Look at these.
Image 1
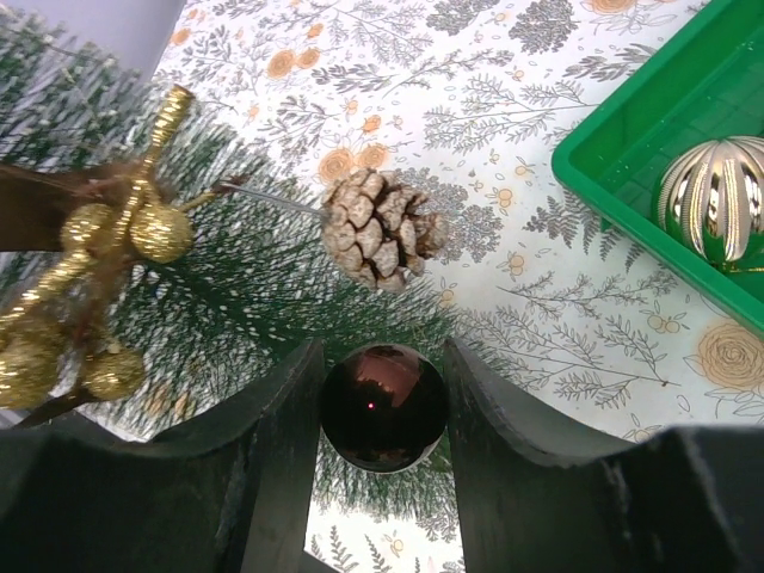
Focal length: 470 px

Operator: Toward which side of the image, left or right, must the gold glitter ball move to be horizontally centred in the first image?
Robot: right
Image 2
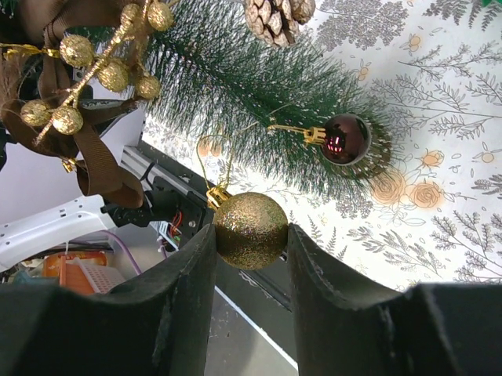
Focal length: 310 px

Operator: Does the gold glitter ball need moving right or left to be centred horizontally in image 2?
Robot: right
